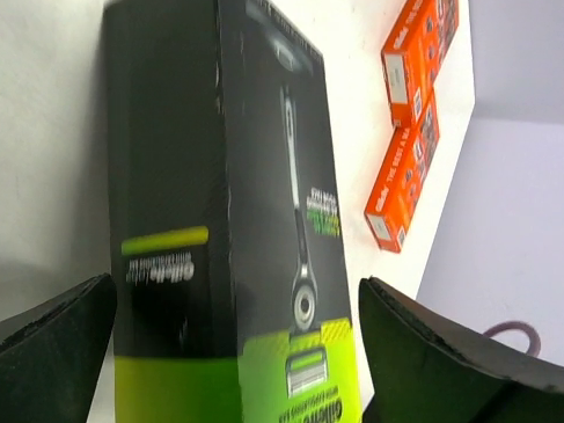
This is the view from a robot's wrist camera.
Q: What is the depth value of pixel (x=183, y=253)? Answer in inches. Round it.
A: About 6 inches from the camera.
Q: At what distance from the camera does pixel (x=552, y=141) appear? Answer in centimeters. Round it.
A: It's 88 centimeters away.
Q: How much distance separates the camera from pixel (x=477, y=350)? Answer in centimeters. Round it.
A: Close to 9 centimeters.
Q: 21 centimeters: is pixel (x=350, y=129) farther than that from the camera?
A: yes
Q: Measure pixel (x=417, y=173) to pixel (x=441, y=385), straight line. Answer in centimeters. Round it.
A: Roughly 48 centimeters.
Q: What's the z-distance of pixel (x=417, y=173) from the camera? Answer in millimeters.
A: Maybe 544 millimeters.
